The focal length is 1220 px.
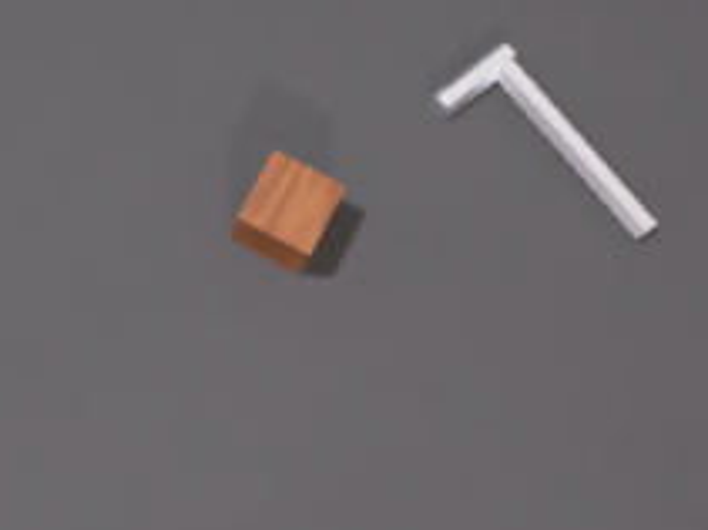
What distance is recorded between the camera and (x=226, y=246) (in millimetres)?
395

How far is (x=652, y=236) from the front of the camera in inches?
16.67

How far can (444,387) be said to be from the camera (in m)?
0.397

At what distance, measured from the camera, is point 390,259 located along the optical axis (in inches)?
15.93

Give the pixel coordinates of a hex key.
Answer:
(548, 122)

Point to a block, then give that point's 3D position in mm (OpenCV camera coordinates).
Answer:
(286,213), at (-21, -16, 376)
